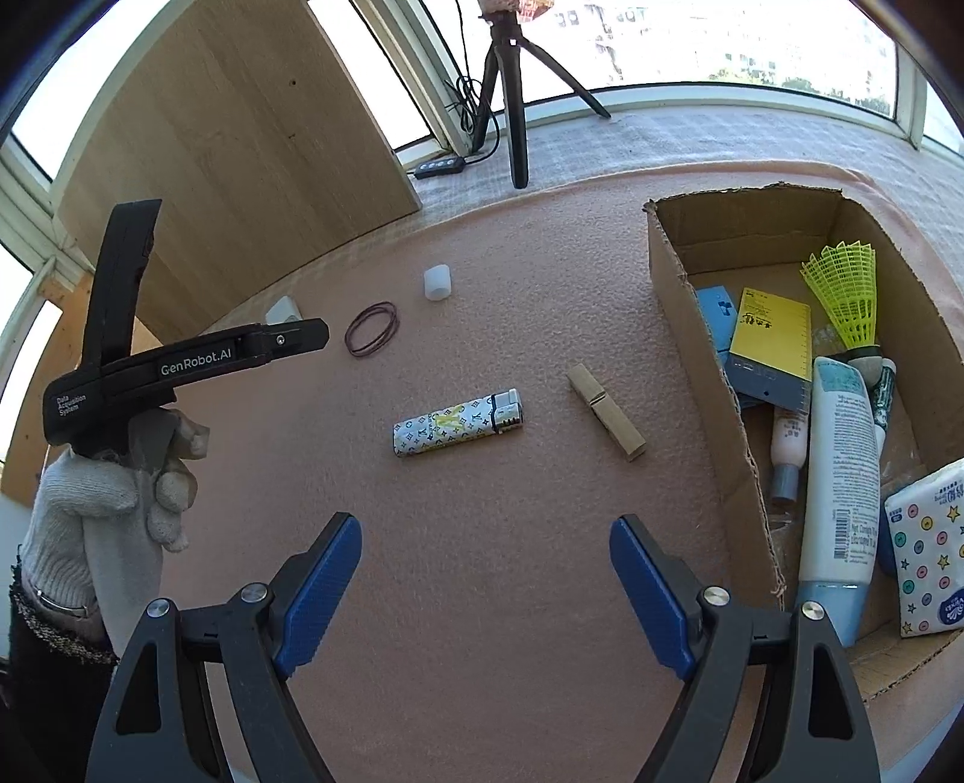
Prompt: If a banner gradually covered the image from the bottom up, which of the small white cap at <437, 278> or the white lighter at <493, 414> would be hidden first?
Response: The white lighter.

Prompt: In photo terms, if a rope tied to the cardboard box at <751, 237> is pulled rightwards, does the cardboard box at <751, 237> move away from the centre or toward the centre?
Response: Away from the centre.

